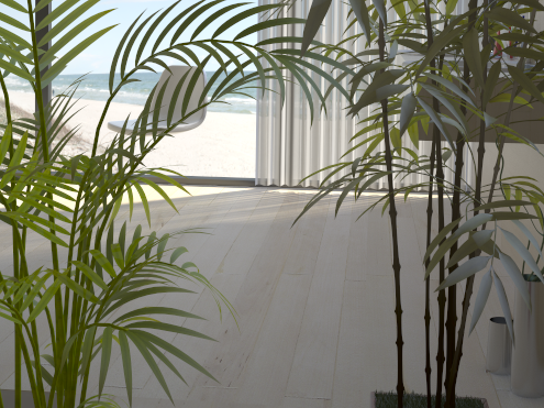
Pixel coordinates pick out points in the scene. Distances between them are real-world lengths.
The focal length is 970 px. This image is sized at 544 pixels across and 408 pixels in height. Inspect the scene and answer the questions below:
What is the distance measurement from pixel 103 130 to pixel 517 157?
12.7 metres

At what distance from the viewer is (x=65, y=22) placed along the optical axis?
1496 millimetres

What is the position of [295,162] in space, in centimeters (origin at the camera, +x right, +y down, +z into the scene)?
(12, -22, 522)

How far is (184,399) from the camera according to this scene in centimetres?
243

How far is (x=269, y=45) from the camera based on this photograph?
5.10 meters

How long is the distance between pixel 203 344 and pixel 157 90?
248cm

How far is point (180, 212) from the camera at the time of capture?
4648mm

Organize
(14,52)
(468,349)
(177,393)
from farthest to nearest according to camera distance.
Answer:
1. (468,349)
2. (177,393)
3. (14,52)

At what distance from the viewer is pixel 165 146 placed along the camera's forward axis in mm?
15746

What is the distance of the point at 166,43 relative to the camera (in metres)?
15.4

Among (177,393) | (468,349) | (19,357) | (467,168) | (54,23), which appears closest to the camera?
(19,357)

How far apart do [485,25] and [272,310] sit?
1.86 m

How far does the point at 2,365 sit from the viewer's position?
104 inches

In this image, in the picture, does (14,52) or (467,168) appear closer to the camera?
(14,52)

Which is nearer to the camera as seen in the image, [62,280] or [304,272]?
[62,280]

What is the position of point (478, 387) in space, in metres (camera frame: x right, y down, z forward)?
(0.52, 0.46, 2.55)

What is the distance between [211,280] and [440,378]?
6.18 feet

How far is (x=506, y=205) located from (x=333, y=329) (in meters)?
1.61

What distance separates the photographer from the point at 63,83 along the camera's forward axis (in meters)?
15.3

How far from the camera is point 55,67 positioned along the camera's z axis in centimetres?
152

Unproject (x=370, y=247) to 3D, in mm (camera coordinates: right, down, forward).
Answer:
(401, 174, 4011)

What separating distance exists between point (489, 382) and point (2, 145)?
5.16 ft

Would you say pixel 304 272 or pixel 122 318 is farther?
pixel 304 272
